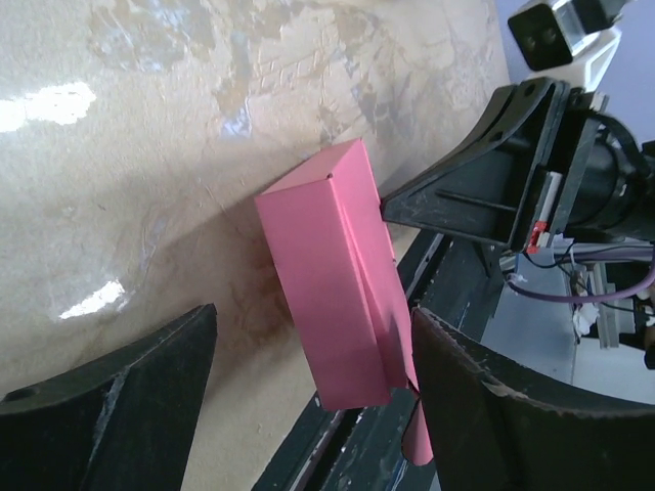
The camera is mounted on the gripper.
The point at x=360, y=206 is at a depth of 18.1 centimetres.
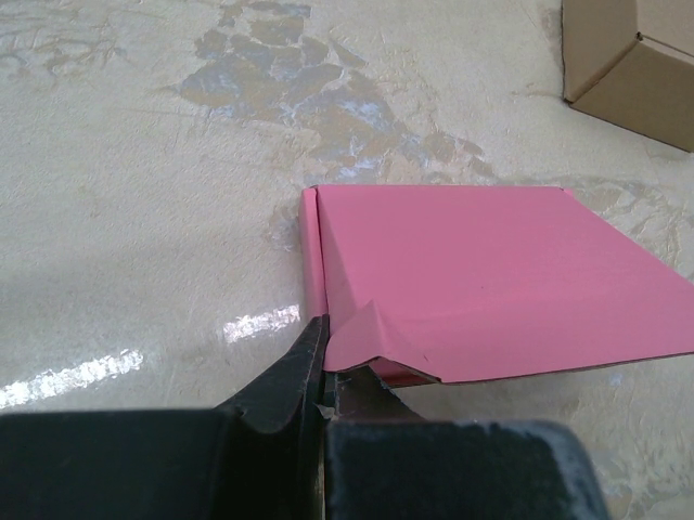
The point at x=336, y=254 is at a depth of 13.8 centimetres.
